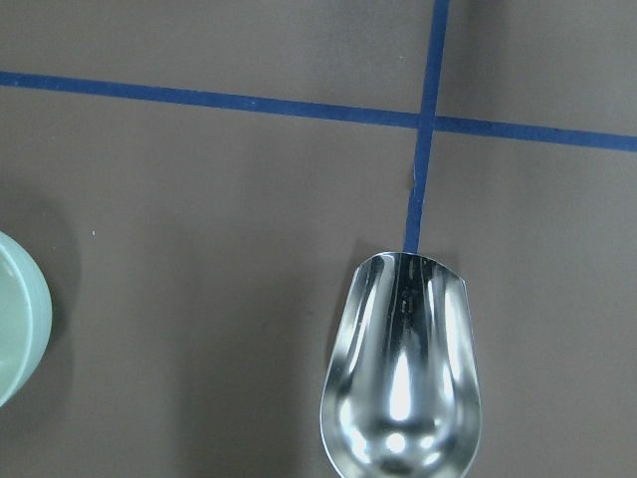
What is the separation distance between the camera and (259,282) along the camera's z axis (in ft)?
1.04

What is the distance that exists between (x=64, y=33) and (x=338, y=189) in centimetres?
22.1

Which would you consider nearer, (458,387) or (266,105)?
(458,387)

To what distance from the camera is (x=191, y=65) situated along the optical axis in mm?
317

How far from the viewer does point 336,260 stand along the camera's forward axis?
0.31 m

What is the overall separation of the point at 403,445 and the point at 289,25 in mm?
284

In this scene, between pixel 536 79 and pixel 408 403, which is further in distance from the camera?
pixel 536 79

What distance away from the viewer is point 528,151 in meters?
0.31

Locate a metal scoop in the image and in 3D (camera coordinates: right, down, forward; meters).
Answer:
[404, 368], at (0.053, 0.082, 0.289)

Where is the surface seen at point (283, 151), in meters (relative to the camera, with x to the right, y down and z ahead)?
(-0.025, -0.059, 0.315)

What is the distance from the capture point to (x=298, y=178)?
31.4cm

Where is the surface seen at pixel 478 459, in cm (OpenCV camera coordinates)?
(10.7, 15.0, 31.1)

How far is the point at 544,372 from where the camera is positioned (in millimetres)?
308

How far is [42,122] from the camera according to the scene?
32.3 centimetres

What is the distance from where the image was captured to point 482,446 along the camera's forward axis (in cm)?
31.1

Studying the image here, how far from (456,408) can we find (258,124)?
225mm

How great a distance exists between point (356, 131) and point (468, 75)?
83 mm

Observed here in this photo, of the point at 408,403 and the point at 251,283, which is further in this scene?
the point at 251,283
